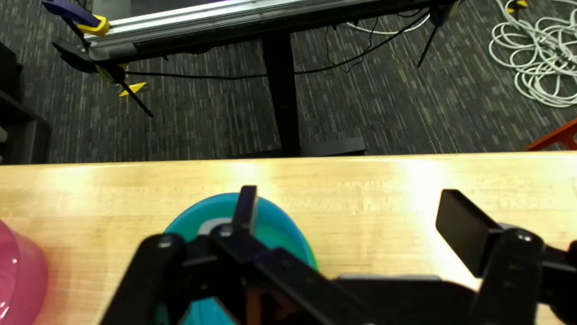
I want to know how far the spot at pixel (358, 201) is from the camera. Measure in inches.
11.1 in
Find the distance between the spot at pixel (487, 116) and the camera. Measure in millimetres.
1346 mm
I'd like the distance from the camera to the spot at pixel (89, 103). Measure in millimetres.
1503 mm
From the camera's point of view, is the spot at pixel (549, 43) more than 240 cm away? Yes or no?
no
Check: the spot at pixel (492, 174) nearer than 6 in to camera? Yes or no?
no
